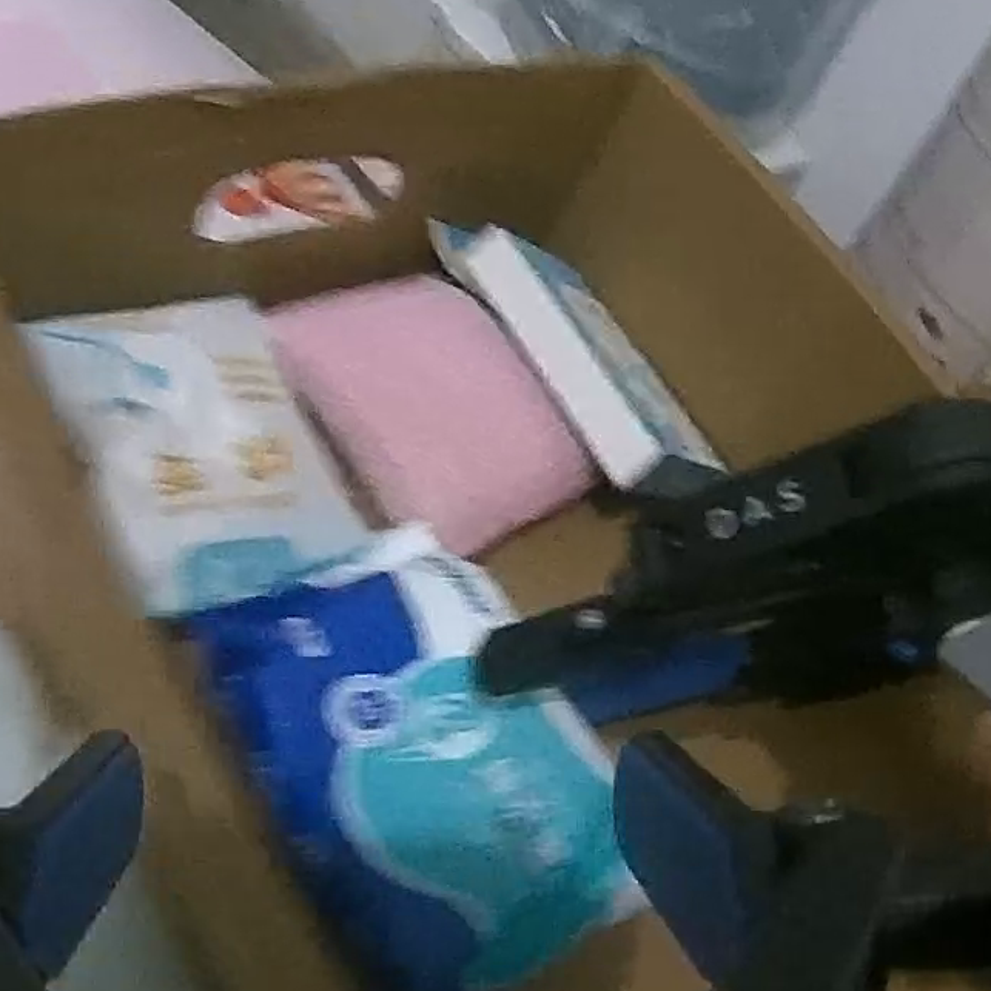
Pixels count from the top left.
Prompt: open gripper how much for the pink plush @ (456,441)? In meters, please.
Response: 0.110 meters

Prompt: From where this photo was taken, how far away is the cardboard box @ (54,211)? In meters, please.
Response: Approximately 0.340 meters.

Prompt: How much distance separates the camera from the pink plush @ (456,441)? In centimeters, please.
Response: 39.5 centimeters from the camera.

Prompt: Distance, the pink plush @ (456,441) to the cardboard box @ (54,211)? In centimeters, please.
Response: 15.6 centimeters

